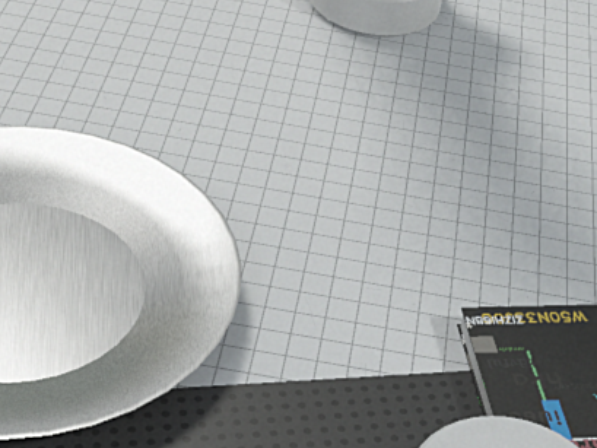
What distance separates the plate at (x=8, y=282) from the camera? Use inches. No need to be exact. Format: JSON
=> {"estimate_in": 30}
Verify: the spot at (x=37, y=434) has smaller depth from the camera than the spot at (x=82, y=226). Format: JSON
=> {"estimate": true}
Between the spot at (x=120, y=35) and the spot at (x=107, y=180), what's closest to the camera? Format: JSON
=> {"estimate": "spot at (x=107, y=180)"}
Work out how far the spot at (x=267, y=153) is from the camera's viewpoint. Use inches. No need to be exact. Format: JSON
=> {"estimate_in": 35}
I'd like to know the distance between the plate at (x=8, y=282) and the spot at (x=6, y=197). Use inches. No need to be exact. Format: JSON
=> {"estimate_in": 3}
The spot at (x=6, y=197) is how far from the camera? Use inches. No need to be exact. Format: JSON
=> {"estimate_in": 32}
How far away does the spot at (x=10, y=313) sit from the point where this was shot? Use inches. No need to be exact. Format: JSON
=> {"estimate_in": 29}
Say how far the spot at (x=10, y=313) is from the spot at (x=120, y=35). Use inches. No need to be exact. Format: JSON
=> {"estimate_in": 11}
